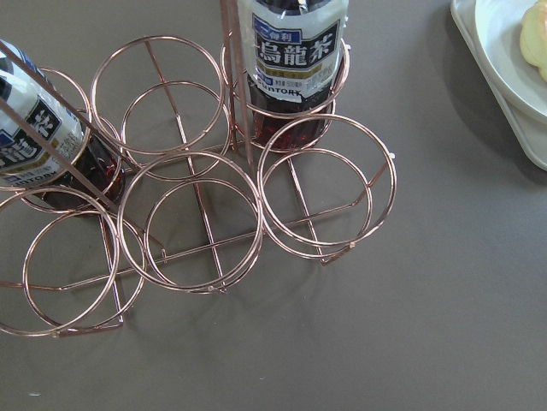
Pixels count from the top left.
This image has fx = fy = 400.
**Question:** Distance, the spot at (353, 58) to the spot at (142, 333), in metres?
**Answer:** About 0.325 metres.

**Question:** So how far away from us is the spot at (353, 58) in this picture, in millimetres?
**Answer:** About 400 millimetres.

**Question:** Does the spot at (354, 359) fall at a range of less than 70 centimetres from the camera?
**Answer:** Yep.

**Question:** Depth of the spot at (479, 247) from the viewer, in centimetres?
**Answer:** About 35.7 centimetres.

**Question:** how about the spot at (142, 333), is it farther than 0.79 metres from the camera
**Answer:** Nope.

